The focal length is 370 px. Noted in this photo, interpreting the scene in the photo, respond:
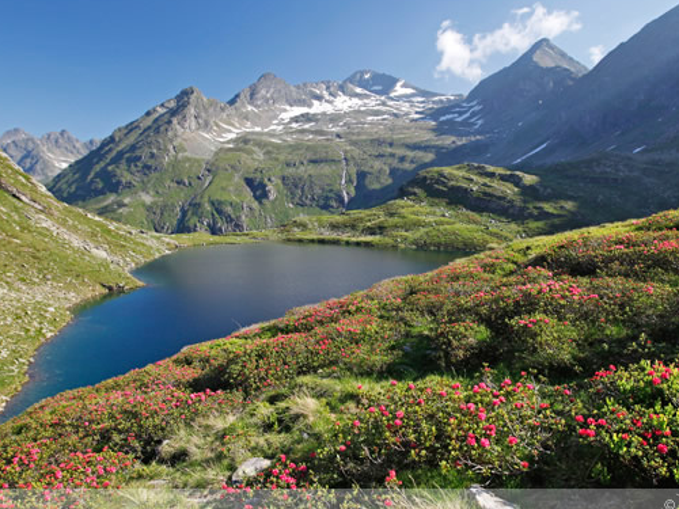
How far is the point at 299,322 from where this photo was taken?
18.8m

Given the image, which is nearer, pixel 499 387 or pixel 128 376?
pixel 499 387

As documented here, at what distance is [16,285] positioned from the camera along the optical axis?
49926 millimetres

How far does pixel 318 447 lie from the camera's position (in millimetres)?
7579

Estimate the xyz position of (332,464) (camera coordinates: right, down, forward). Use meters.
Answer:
(-0.04, 3.61, 6.38)

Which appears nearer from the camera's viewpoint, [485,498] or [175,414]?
[485,498]

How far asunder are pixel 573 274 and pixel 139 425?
16188mm

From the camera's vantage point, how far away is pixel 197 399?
1180 centimetres

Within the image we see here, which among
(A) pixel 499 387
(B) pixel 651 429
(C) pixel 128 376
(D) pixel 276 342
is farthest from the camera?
(C) pixel 128 376

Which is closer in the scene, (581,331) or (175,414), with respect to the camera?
(581,331)

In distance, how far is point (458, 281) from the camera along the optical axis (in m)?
17.1

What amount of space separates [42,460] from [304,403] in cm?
611

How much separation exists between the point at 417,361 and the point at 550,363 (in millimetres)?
3982

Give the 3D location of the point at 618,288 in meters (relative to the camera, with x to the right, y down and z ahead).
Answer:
(8.37, 1.02, 9.93)

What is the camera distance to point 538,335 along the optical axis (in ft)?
27.9

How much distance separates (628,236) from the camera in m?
14.9

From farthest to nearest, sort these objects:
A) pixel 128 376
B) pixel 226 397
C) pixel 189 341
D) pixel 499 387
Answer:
1. pixel 189 341
2. pixel 128 376
3. pixel 226 397
4. pixel 499 387

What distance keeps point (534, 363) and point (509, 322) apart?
1.61 m

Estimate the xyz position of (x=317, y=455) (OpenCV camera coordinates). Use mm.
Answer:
(-321, 3700, 6887)

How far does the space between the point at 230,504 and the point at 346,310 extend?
11.4 metres

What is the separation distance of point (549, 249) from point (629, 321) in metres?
10.1

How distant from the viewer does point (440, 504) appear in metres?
4.81

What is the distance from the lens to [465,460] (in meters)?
5.28
